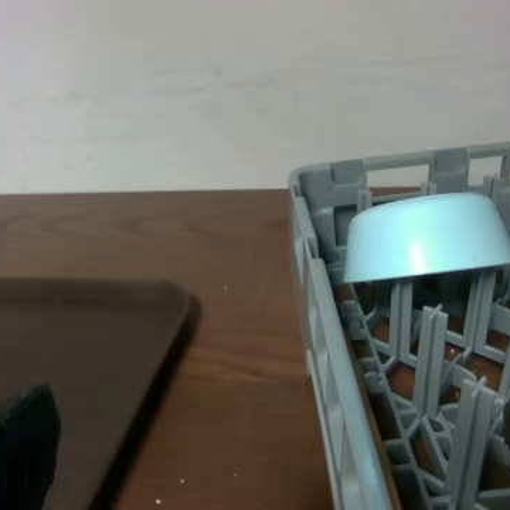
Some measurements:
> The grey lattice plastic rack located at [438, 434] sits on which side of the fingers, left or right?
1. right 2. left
1.
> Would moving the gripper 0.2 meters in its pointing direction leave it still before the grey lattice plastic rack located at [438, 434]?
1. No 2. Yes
1.
